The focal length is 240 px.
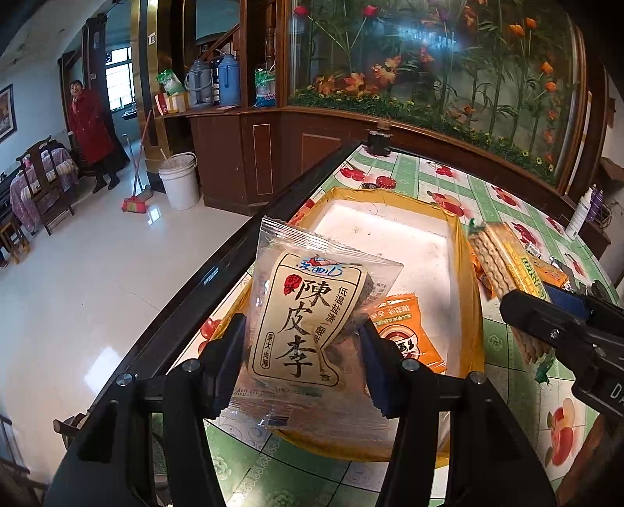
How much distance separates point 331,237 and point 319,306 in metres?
0.207

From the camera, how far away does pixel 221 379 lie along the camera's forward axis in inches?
2.79

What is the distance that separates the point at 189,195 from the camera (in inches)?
65.46

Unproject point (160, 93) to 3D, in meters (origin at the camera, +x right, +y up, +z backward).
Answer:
(-1.046, 1.220, -1.264)

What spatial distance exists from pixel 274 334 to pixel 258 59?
1.620m

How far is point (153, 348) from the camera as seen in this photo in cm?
16.9

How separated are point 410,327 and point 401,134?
1.190 meters

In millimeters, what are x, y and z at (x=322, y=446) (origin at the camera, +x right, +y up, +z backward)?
(12, -107, -104)

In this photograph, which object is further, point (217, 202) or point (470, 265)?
point (217, 202)

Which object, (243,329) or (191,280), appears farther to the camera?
(191,280)

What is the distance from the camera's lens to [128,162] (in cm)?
265.0

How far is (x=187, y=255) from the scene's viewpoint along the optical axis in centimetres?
134.4

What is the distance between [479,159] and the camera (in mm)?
930

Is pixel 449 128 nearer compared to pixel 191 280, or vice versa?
pixel 191 280

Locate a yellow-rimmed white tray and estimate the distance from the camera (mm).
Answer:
(466,273), 202 mm

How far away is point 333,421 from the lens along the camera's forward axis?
0.305 feet

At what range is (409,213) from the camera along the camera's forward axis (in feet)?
0.984

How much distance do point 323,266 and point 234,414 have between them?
5.13 inches

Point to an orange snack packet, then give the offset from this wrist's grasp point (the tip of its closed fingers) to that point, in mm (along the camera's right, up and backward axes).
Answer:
(406, 332), offset (87, -28, -47)
